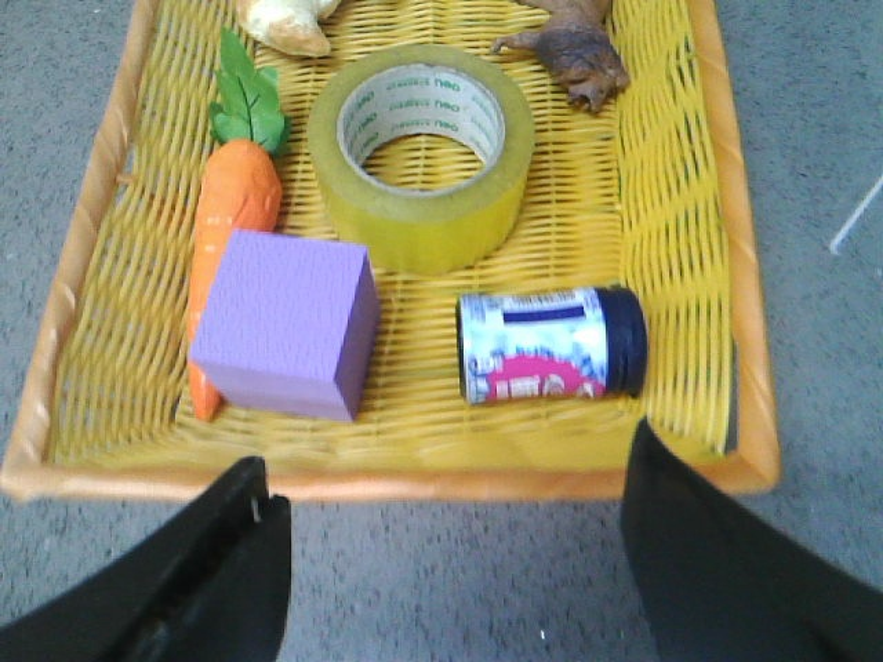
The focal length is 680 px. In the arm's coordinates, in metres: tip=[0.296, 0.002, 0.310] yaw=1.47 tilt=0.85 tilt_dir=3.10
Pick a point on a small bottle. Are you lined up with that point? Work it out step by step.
Small bottle: pixel (574, 341)
Spot straight below the gripper: (486, 609)
Error right in the image ≈ 0.043 m
Error up in the image ≈ 0.096 m
Image right, in the arm's axes = (cos(yaw), sin(yaw)) = (cos(1.47), sin(1.47)) = (0.101, 0.995)
Image up, in the arm's axes = (-sin(yaw), cos(yaw)) = (-0.995, 0.101)
Move = error right · image right + error up · image up = 0.043 · (0.101, 0.995) + 0.096 · (-0.995, 0.101) = (-0.091, 0.052) m
Goal = tip + move = (0.296, 0.002) + (-0.091, 0.052) = (0.205, 0.054) m
Length of the move = √((-0.091)² + 0.052²) = 0.105 m
Lined up (within 0.02 m)? 0.105 ≥ 0.02, so no
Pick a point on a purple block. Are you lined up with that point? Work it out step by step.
Purple block: pixel (283, 341)
Spot straight below the gripper: (486, 609)
Error right in the image ≈ -0.075 m
Error up in the image ≈ 0.092 m
Image right, in the arm's axes = (cos(yaw), sin(yaw)) = (cos(1.47), sin(1.47)) = (0.101, 0.995)
Image up, in the arm's axes = (-sin(yaw), cos(yaw)) = (-0.995, 0.101)
Move = error right · image right + error up · image up = -0.075 · (0.101, 0.995) + 0.092 · (-0.995, 0.101) = (-0.099, -0.065) m
Goal = tip + move = (0.296, 0.002) + (-0.099, -0.065) = (0.197, -0.063) m
Length of the move = √((-0.099)² + (-0.065)²) = 0.118 m
Lined up (within 0.02 m)? 0.118 ≥ 0.02, so no
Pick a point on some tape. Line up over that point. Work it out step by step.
Tape: pixel (403, 90)
Spot straight below the gripper: (486, 609)
Error right in the image ≈ -0.031 m
Error up in the image ≈ 0.247 m
Image right, in the arm's axes = (cos(yaw), sin(yaw)) = (cos(1.47), sin(1.47)) = (0.101, 0.995)
Image up, in the arm's axes = (-sin(yaw), cos(yaw)) = (-0.995, 0.101)
Move = error right · image right + error up · image up = -0.031 · (0.101, 0.995) + 0.247 · (-0.995, 0.101) = (-0.249, -0.006) m
Goal = tip + move = (0.296, 0.002) + (-0.249, -0.006) = (0.047, -0.004) m
Length of the move = √((-0.249)² + (-0.006)²) = 0.249 m
Already lined up (within 0.02 m)? 0.249 ≥ 0.02, so no
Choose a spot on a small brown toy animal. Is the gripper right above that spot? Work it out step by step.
Small brown toy animal: pixel (571, 44)
Spot straight below the gripper: (486, 609)
Error right in the image ≈ 0.060 m
Error up in the image ≈ 0.279 m
Image right, in the arm's axes = (cos(yaw), sin(yaw)) = (cos(1.47), sin(1.47)) = (0.101, 0.995)
Image up, in the arm's axes = (-sin(yaw), cos(yaw)) = (-0.995, 0.101)
Move = error right · image right + error up · image up = 0.060 · (0.101, 0.995) + 0.279 · (-0.995, 0.101) = (-0.272, 0.088) m
Goal = tip + move = (0.296, 0.002) + (-0.272, 0.088) = (0.024, 0.090) m
Length of the move = √((-0.272)² + 0.088²) = 0.286 m
Lined up (within 0.02 m)? 0.286 ≥ 0.02, so no
